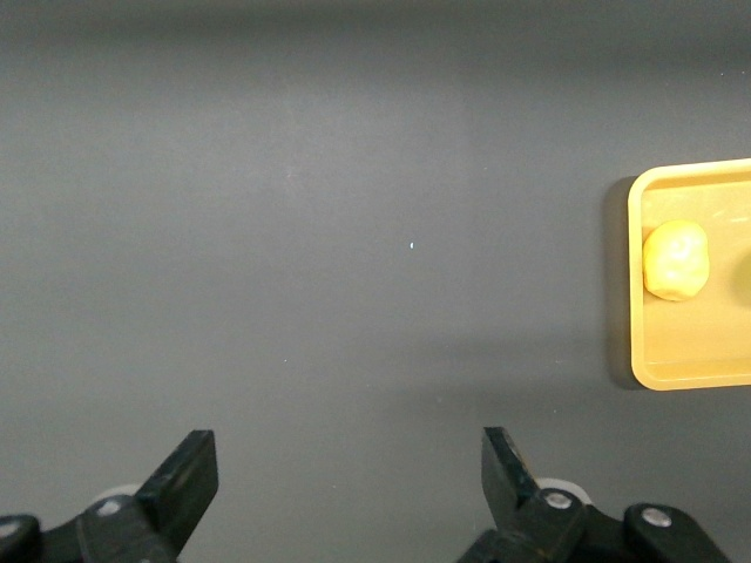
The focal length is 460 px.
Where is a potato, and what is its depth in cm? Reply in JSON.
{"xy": [675, 260], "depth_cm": 49.7}
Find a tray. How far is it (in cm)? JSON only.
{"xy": [641, 352], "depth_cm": 53.4}
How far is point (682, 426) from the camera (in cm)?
56.9
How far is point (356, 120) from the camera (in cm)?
54.1
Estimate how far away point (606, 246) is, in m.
0.547
